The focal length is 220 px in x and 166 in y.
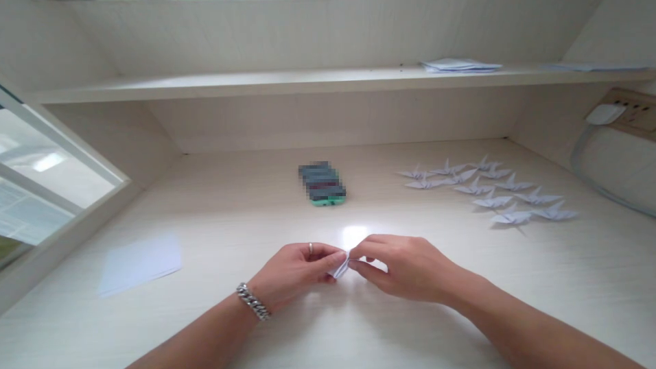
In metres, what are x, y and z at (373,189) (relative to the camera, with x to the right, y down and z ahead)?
(0.098, 0.015, 0.456)

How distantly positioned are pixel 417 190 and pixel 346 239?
21.5 cm

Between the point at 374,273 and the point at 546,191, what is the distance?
48.6 cm

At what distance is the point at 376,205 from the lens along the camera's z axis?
41.3cm

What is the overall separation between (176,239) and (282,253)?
0.704ft

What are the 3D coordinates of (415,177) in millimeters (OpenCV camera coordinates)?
(196, -19, 475)

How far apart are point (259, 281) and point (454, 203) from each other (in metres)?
0.37

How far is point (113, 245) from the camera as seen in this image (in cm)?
35.4

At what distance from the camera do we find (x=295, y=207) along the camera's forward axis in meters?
0.43

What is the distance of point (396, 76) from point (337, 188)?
28.2 cm

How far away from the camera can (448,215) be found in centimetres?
37.1

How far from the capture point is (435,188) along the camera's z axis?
0.44 m

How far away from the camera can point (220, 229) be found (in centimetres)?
37.3

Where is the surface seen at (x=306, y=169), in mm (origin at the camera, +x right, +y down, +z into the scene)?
(-46, -42, 506)

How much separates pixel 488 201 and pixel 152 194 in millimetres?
669

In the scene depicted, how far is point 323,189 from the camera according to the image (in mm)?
431

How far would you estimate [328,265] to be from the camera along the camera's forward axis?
244 millimetres

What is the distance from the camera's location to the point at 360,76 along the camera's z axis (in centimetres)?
40.9
